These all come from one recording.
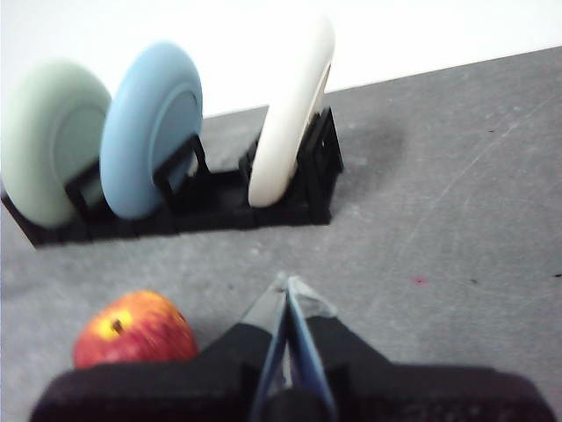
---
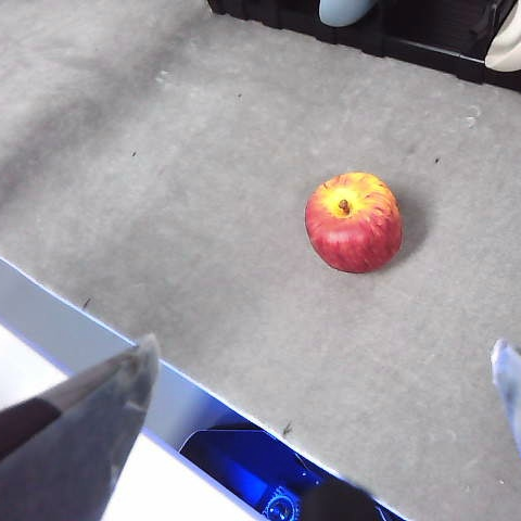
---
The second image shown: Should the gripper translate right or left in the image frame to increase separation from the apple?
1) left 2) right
1)
